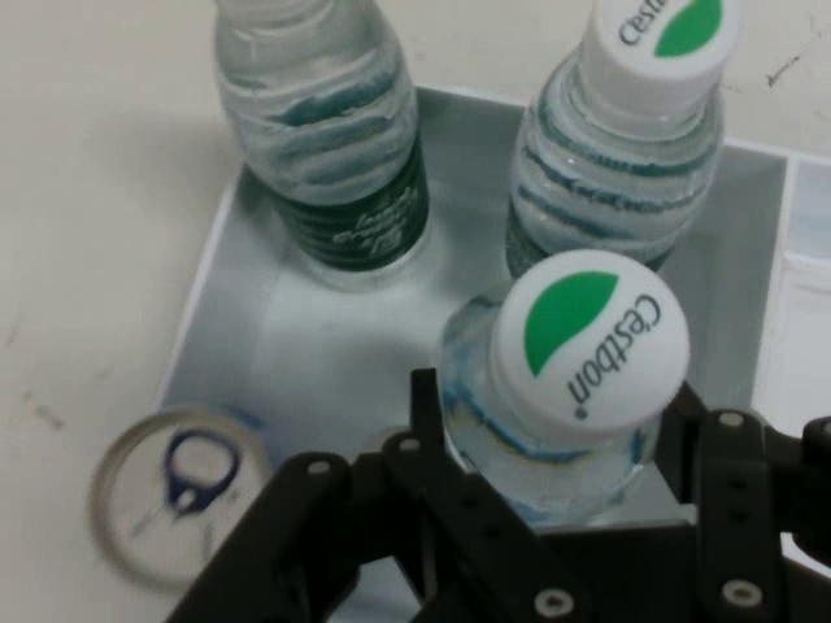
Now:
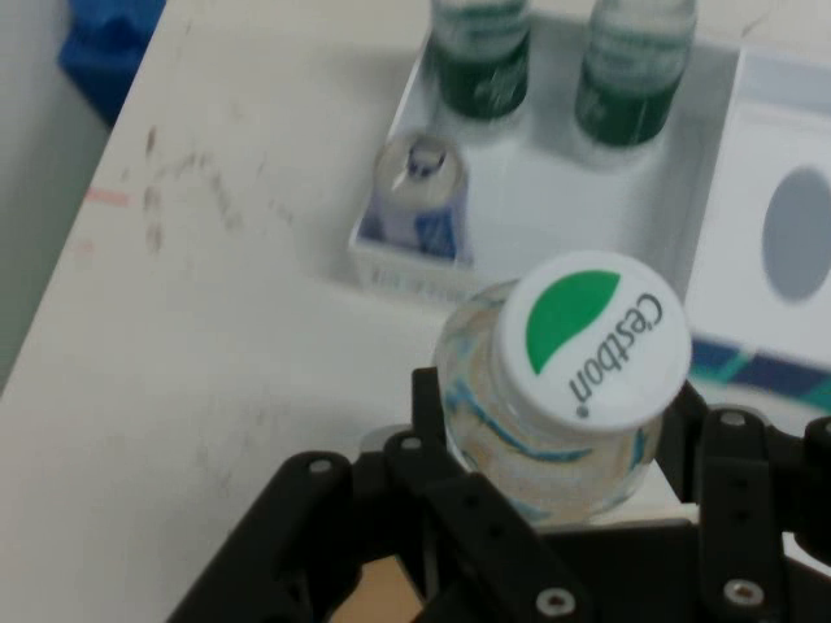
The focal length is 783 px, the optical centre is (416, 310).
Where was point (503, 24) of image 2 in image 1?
[360, 150]
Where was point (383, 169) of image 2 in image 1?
[109, 495]
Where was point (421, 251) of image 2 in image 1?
hidden
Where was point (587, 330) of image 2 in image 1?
moved
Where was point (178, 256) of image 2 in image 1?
out of view
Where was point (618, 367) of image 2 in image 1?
moved
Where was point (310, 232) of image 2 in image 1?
[88, 447]
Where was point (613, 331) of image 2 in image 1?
moved
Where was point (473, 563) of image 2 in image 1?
on the gripper
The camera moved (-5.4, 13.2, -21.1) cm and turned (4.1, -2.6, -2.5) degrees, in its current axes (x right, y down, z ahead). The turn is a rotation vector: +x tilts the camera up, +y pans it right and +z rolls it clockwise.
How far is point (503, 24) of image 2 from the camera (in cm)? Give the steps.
Same point in image 1: (360, 150)
Lens distortion: small
Without the rotation = (360, 150) rotated by (-4.1, 2.6, 2.5) degrees = (402, 206)
Disparity in y = 206 - 24 = 182 px
Pixels from centre = 206 - 310 = -104 px
Depth = (focal length × move down - pixels from centre × move ahead) / disparity = (783 × 13.2 - (-104) × (-21.1)) / 182 = (10335.6 - 2194.4) / 182 = 8141.2 / 182 = 44.7 cm
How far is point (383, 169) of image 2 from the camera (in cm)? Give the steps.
Same point in image 1: (109, 495)
Lens distortion: small
Without the rotation = (109, 495) rotated by (-4.1, 2.6, 2.5) degrees = (135, 539)
Disparity in y = 539 - 169 = 370 px
Pixels from centre = 539 - 310 = 229 px
Depth = (focal length × move down - pixels from centre × move ahead) / disparity = (783 × 13.2 - 229 × (-21.1)) / 370 = (10335.6 - (-4831.9)) / 370 = 15167.5 / 370 = 41.0 cm
